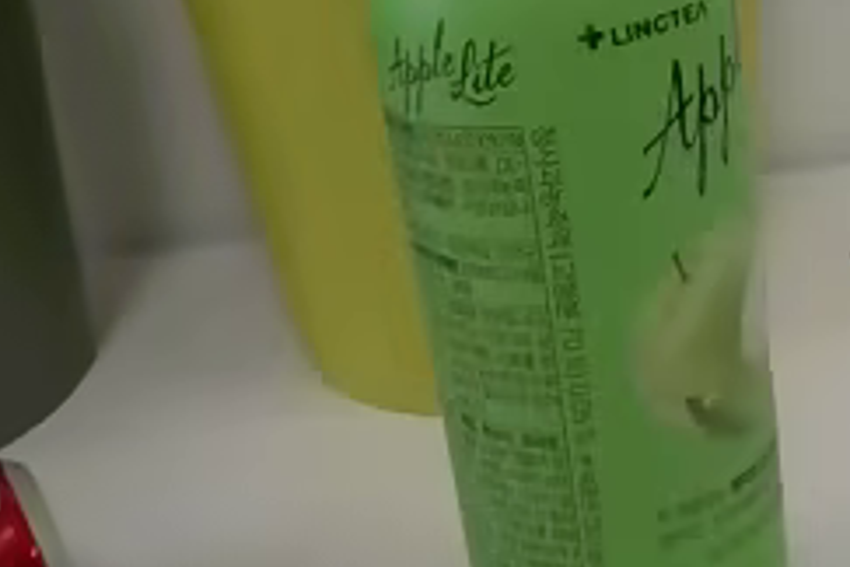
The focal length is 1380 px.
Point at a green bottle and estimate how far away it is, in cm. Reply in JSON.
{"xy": [557, 61], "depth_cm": 20.9}
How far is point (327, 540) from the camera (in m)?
0.36
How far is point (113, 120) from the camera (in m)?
0.57
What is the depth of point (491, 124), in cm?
21.5
